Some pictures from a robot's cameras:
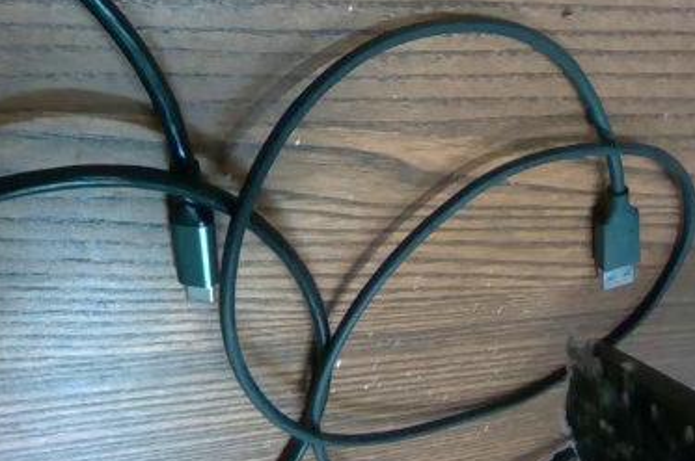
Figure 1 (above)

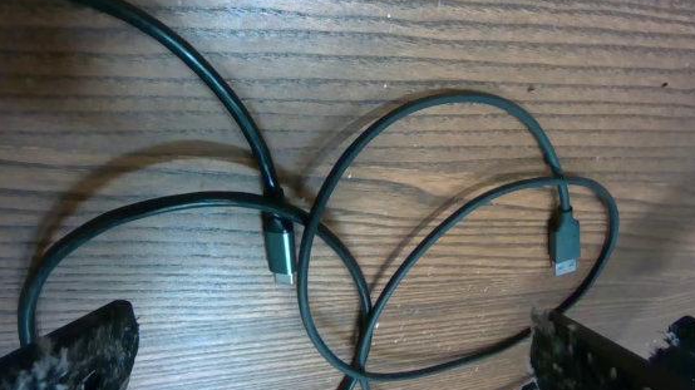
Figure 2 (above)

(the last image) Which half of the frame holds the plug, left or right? Right
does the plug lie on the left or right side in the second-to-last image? Right
